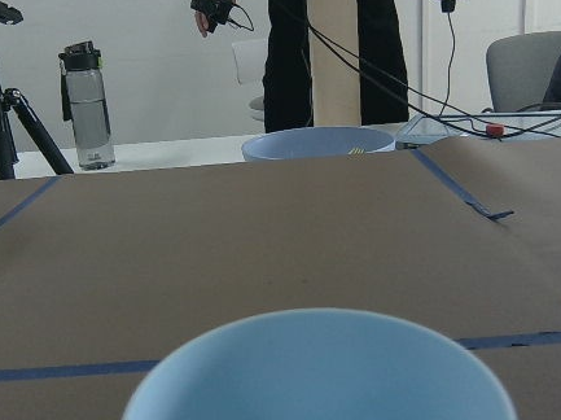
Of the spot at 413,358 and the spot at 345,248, the spot at 345,248 is lower.
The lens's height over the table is 6.5 inches.
